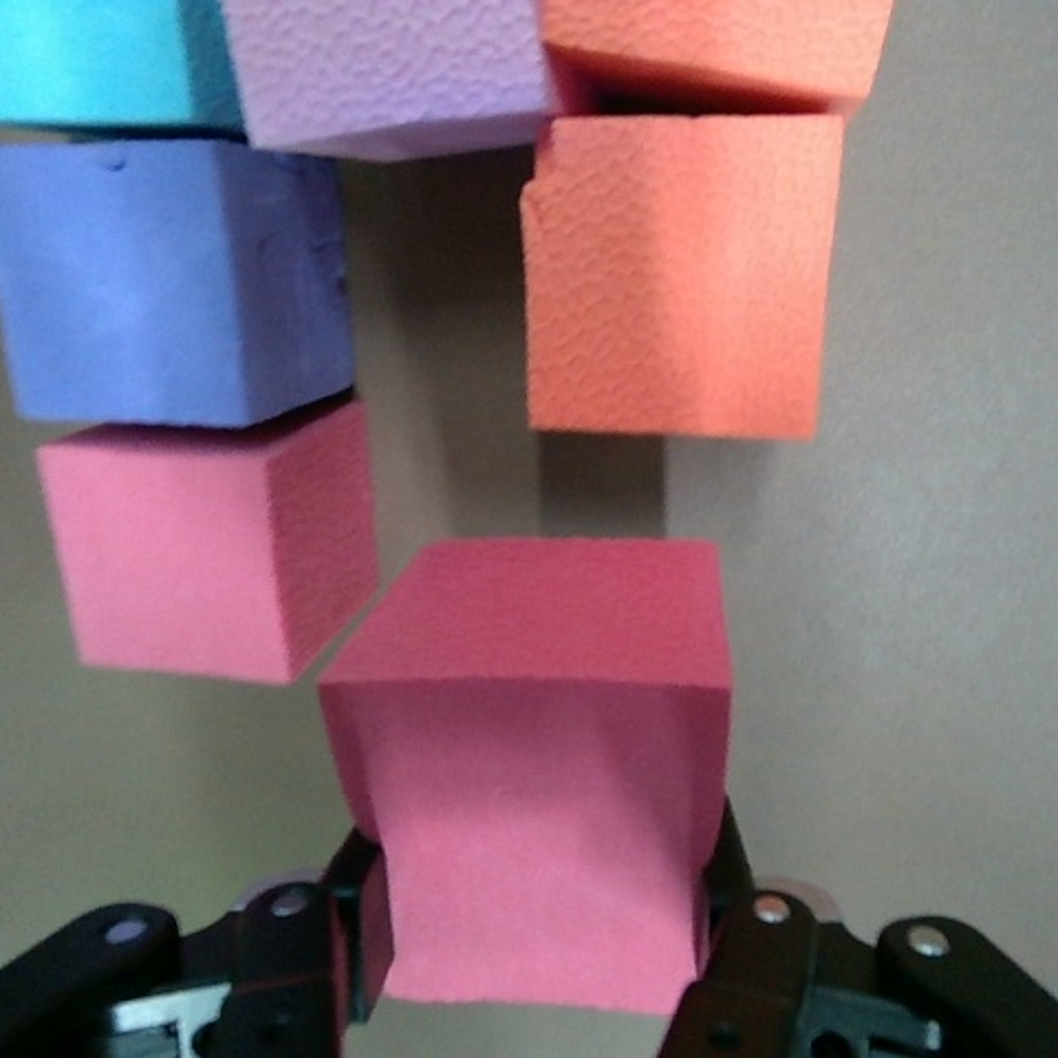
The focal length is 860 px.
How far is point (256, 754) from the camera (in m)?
0.296
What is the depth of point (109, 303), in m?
0.186
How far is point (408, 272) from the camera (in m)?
0.231
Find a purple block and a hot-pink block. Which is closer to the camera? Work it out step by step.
Purple block: pixel (366, 78), depth ≈ 15.7 cm
Hot-pink block: pixel (527, 704), depth ≈ 11.9 cm
Comparison: 11.9 < 15.7
Closer to the camera: hot-pink block
